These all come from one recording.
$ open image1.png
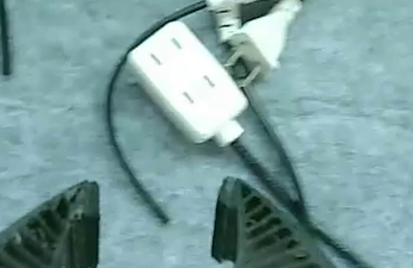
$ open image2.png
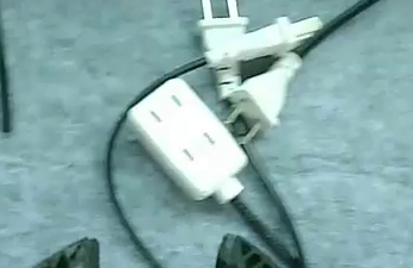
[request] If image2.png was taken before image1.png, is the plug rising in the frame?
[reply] yes
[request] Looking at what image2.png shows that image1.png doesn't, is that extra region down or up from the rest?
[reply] up
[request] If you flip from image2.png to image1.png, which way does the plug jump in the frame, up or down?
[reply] up
